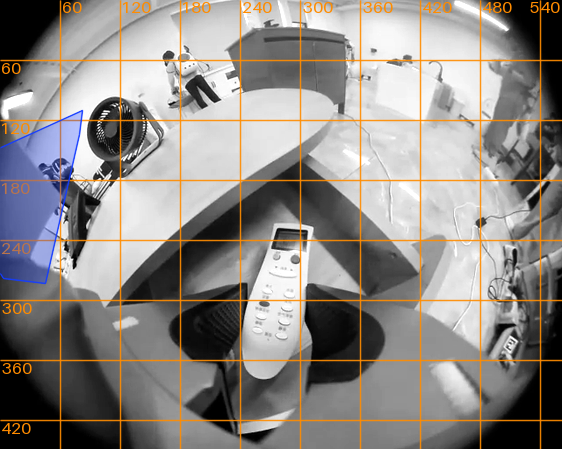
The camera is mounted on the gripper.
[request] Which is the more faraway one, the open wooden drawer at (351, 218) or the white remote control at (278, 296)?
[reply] the open wooden drawer
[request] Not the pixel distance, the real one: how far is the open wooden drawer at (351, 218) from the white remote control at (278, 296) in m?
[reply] about 0.108 m
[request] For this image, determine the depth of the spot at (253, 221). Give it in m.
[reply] about 0.198 m
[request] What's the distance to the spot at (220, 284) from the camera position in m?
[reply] about 0.166 m
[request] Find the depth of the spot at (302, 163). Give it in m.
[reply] about 0.152 m
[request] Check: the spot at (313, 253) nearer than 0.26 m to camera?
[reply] yep
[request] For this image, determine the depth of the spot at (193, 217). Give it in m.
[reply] about 0.086 m
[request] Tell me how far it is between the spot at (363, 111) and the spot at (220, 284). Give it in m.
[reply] about 1.833 m
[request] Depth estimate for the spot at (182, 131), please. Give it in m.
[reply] about 0.235 m
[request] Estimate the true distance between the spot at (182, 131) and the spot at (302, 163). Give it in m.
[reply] about 0.304 m
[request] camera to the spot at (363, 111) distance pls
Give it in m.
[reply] about 1.048 m
